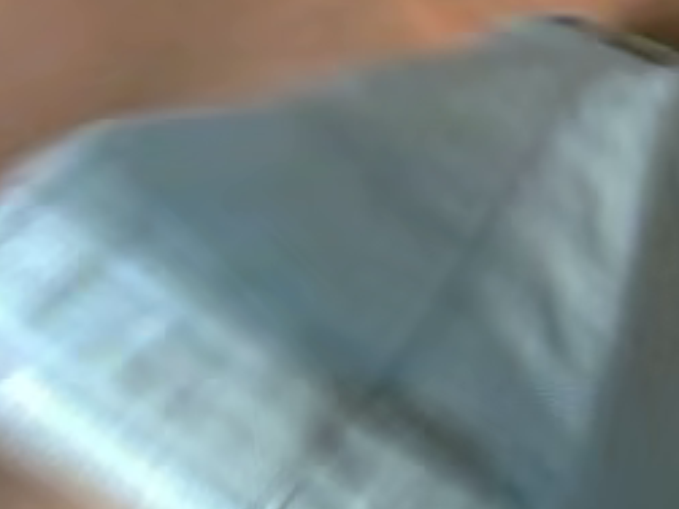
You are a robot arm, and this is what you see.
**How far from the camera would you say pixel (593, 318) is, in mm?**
Close to 248 mm.

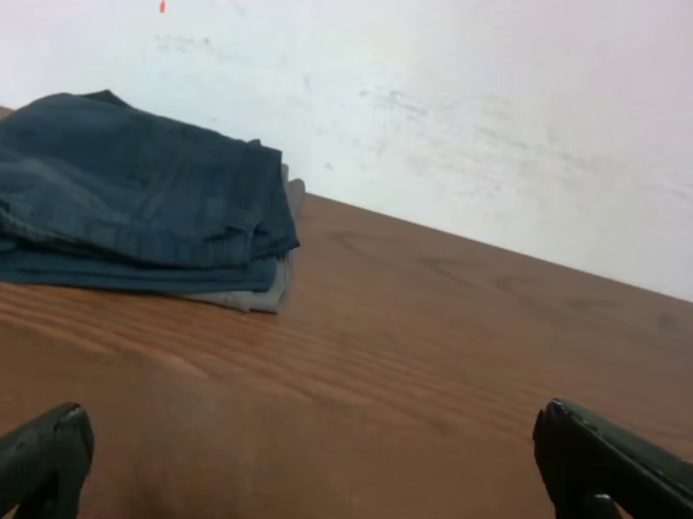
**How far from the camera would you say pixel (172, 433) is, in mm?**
Close to 265 mm.

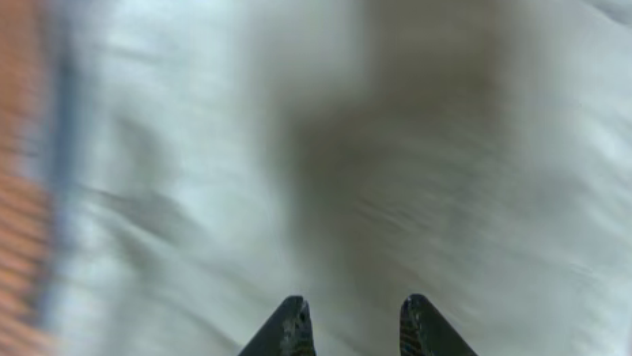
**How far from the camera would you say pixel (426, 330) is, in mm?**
Close to 77 mm.

